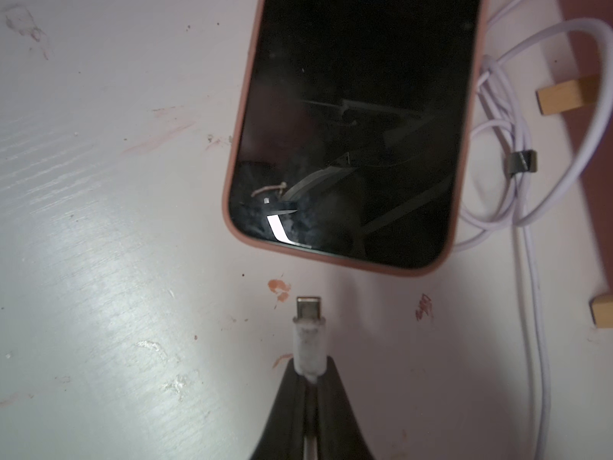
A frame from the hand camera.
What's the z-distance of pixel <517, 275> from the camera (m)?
The depth is 0.183 m.
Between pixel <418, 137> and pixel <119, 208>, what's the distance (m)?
The distance is about 0.135 m.
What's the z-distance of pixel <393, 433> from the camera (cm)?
15.2 cm, roughly.
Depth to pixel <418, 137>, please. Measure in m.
Its depth is about 0.083 m.
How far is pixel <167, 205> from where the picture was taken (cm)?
It's roughly 13.0 cm from the lens.
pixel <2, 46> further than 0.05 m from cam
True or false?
true
